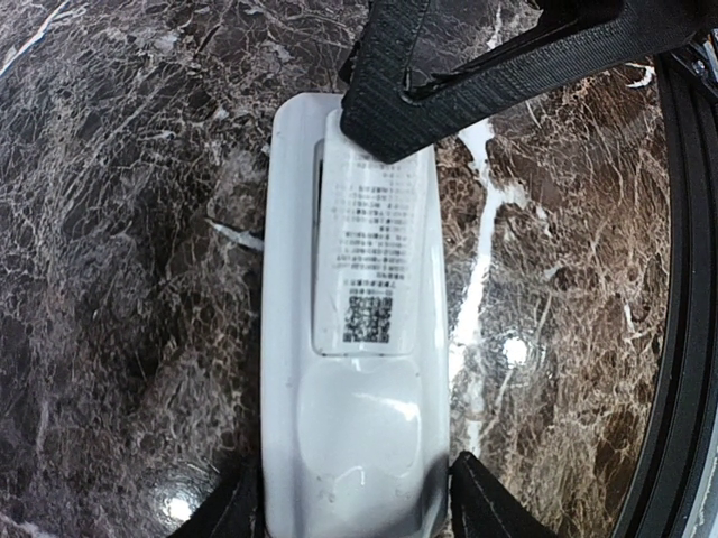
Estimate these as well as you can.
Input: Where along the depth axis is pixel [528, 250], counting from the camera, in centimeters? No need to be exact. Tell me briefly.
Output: In camera coordinates, pixel [528, 250] has a depth of 13 cm.
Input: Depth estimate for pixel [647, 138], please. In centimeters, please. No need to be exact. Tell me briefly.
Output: The estimated depth of pixel [647, 138] from the camera is 16 cm.
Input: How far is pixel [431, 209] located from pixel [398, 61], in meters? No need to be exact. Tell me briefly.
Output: The real-world distance between pixel [431, 209] and pixel [398, 61] is approximately 0.04 m.
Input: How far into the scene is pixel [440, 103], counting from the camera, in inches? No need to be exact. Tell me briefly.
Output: The depth of pixel [440, 103] is 3 in.
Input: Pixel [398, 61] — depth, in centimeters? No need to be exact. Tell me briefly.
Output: Pixel [398, 61] lies at roughly 7 cm from the camera.
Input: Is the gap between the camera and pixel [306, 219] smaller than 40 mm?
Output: Nope
